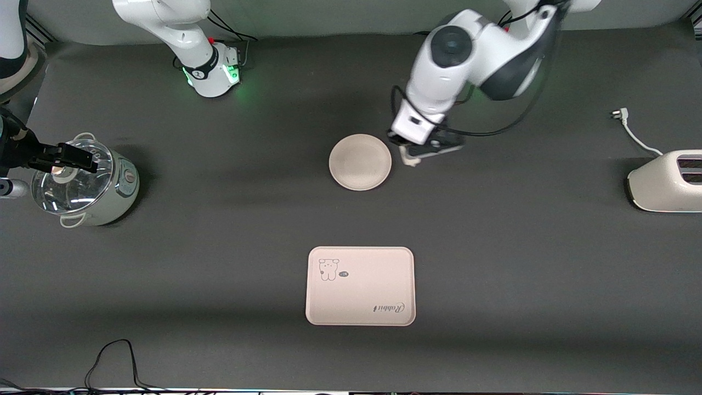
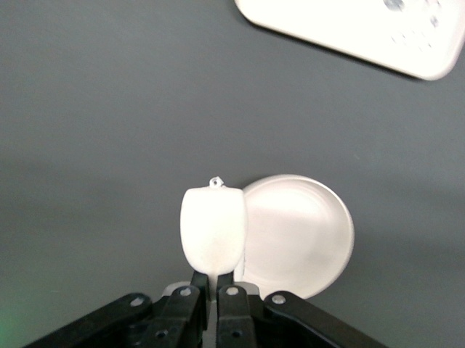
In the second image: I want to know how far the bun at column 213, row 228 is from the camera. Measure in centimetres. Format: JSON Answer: {"answer_cm": 13.8}
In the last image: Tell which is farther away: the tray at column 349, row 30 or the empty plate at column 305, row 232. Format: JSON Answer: {"answer": "empty plate"}
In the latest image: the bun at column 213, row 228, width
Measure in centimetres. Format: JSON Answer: {"answer_cm": 3.3}
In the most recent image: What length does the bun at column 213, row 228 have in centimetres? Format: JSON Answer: {"answer_cm": 6.1}
